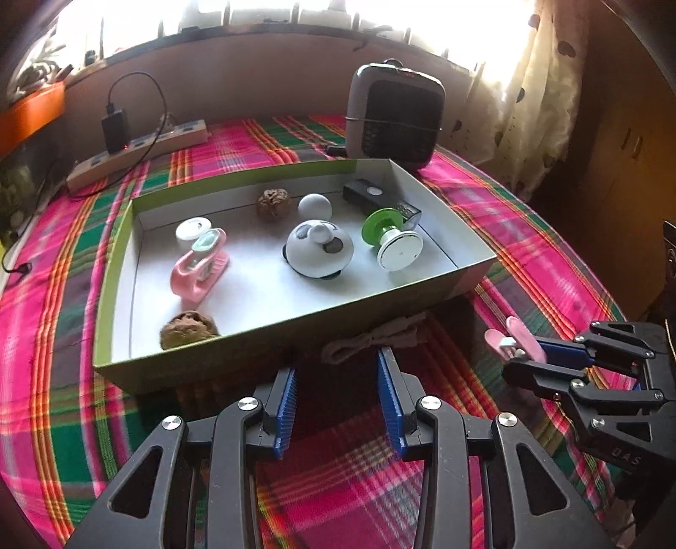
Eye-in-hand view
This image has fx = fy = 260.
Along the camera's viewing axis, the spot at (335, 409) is 117 millimetres out.
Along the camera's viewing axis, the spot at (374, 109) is 236 millimetres out.
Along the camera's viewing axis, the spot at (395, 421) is 75 millimetres out.
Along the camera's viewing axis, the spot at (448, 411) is 72 millimetres out.
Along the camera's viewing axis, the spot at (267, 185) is 202 millimetres out.
